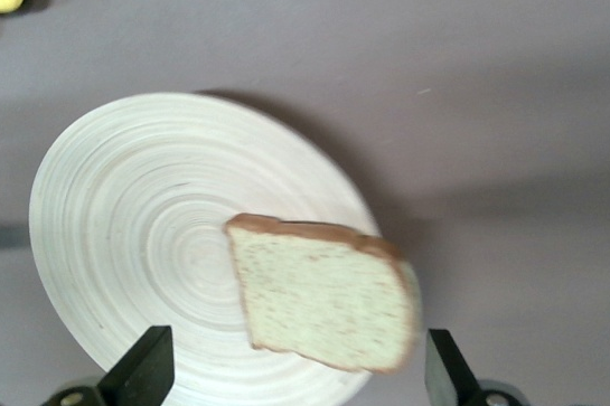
fingertips to the plate at (129, 203) along approach axis: 7.7 inches
the plate at (129, 203) sideways distance from gripper: Left by 6.1 inches
fingertips to the bread at (324, 295) along approach axis: 5.0 inches
